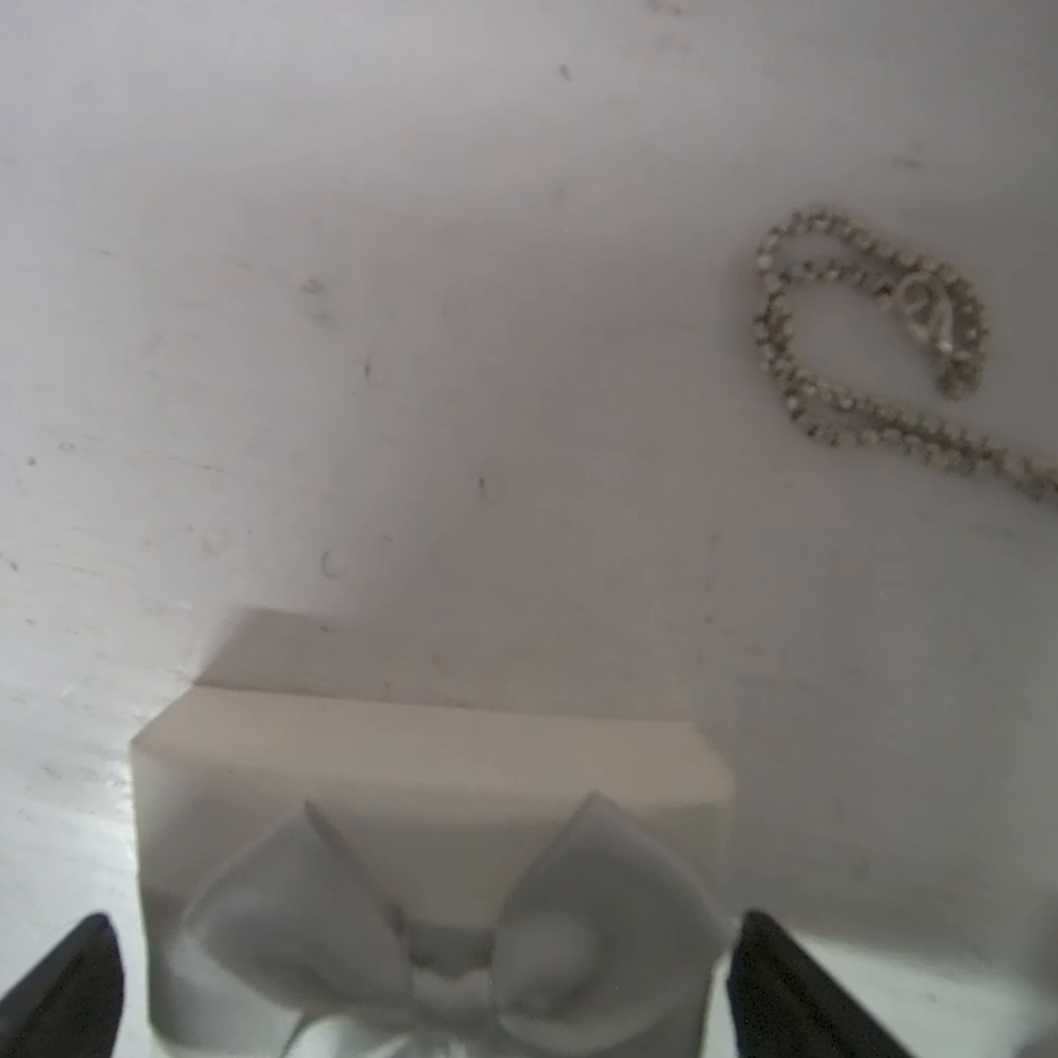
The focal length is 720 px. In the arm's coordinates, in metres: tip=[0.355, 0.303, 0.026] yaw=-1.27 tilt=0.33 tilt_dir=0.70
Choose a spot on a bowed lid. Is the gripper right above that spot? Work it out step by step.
Bowed lid: at (429, 757)
Going straight down, the gripper lands at: (431, 950)
Offset right in the image ~ -0.001 m
Offset up in the image ~ 0.025 m
Image right, in the arm's axes = (cos(yaw), sin(yaw)) = (cos(-1.27), sin(-1.27)) = (0.296, -0.955)
Image up, in the arm's axes = (-sin(yaw), cos(yaw)) = (0.955, 0.296)
Move = offset right * image right + offset up * image up = -0.001 * (0.296, -0.955) + 0.025 * (0.955, 0.296) = (0.024, 0.008) m
New position = tip + move = (0.355, 0.303) + (0.024, 0.008) = (0.379, 0.311) m
Length of the move = sqrt(0.024**2 + 0.008**2) = 0.025 m
Lined up (within 0.02 m)? 0.025 >= 0.02, so no
